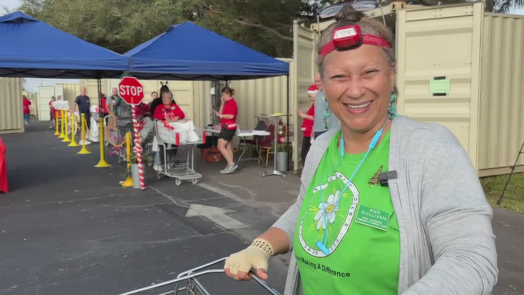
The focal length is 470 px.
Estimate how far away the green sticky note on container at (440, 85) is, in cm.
701.2
